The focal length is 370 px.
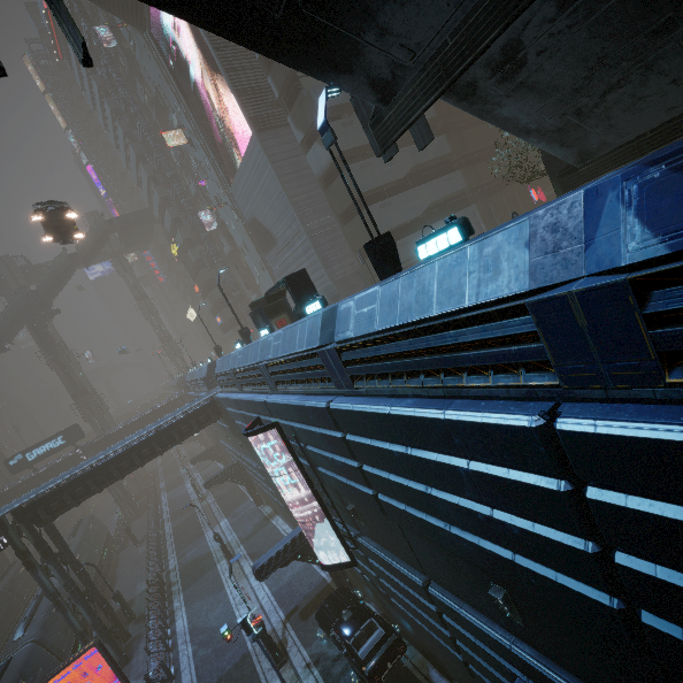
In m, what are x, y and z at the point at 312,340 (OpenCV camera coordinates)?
(-0.79, -0.01, 9.91)

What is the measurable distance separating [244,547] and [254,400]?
1907 cm

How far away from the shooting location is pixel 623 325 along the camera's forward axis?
353cm

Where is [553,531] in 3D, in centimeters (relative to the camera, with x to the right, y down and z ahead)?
(298, 268, 510)

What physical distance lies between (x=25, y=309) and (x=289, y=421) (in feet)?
176

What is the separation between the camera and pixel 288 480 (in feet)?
66.5

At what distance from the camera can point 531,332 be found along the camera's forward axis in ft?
15.1

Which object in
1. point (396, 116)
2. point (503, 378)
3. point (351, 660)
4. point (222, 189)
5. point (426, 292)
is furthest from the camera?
point (222, 189)

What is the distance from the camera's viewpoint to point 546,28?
7.23m

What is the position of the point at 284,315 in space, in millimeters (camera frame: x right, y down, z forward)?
(-3027, -1352, 19560)

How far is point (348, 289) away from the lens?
28912 mm

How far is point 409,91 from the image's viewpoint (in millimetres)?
7519

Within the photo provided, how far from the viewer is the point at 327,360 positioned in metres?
9.25

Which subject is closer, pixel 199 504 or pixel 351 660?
pixel 351 660

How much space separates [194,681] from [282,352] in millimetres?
19406

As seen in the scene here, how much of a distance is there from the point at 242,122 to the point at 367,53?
1664 inches

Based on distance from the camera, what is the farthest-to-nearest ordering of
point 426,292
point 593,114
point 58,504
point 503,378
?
point 58,504, point 593,114, point 426,292, point 503,378

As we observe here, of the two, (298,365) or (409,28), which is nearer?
(409,28)

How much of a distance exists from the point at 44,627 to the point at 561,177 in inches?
1455

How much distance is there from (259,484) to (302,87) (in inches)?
1201

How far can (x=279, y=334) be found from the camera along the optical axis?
1267 centimetres

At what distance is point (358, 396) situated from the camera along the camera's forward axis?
28.9 feet
